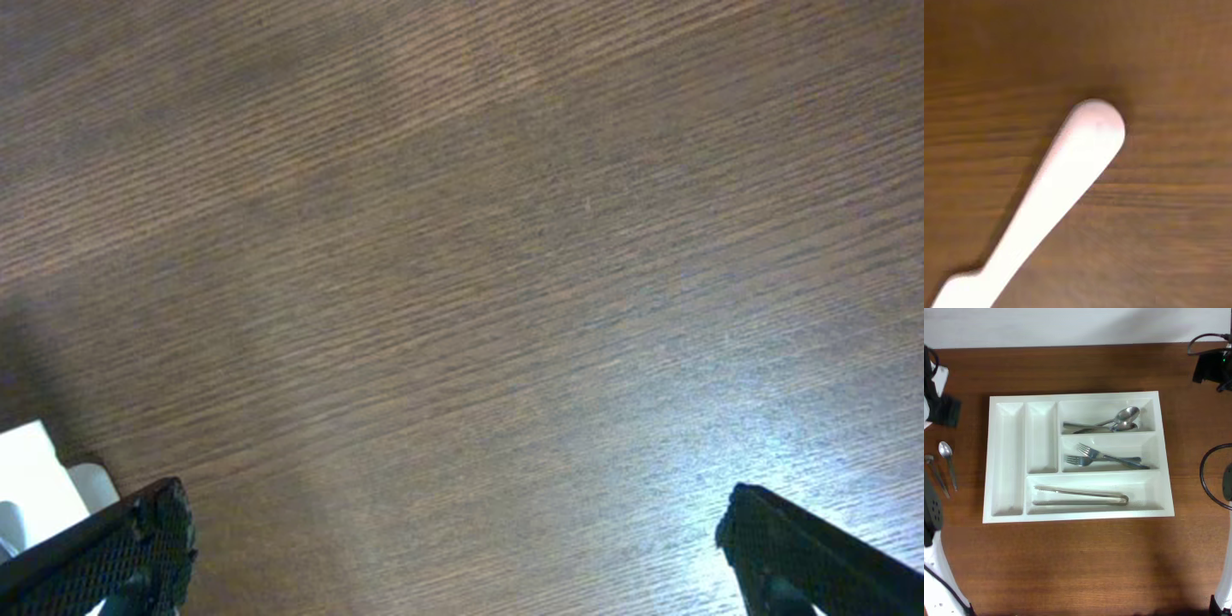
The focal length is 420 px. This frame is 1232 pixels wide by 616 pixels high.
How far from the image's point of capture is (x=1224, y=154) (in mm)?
145

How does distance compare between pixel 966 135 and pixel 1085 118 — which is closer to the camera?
pixel 1085 118

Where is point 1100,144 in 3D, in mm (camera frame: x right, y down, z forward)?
(8, -4, 153)

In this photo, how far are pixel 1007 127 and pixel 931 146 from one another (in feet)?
0.134

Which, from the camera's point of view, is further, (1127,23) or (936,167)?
(936,167)

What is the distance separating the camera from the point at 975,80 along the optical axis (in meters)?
0.174

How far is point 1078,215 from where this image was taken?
0.168m

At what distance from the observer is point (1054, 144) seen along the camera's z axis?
0.163 metres

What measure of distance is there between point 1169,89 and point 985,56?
2.98 inches

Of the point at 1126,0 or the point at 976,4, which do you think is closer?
the point at 1126,0

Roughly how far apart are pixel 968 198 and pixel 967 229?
0.014m

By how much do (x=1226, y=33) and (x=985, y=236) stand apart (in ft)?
0.415

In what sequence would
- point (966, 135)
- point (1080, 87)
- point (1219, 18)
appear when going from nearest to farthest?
point (1219, 18) < point (1080, 87) < point (966, 135)

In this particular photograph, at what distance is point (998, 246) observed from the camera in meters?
0.181

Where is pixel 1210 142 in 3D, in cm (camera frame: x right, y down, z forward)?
(4.6, -0.4, 14.6)

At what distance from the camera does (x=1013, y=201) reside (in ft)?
0.581

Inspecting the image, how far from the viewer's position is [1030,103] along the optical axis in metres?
0.167

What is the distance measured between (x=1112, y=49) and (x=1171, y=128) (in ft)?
0.117

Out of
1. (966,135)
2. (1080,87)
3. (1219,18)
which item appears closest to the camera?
(1219,18)

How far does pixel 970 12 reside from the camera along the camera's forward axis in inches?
6.67

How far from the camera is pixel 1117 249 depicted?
0.539 feet

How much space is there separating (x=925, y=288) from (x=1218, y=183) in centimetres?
14.3

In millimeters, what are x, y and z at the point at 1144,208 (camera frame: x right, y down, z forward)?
(25, 20, 158)
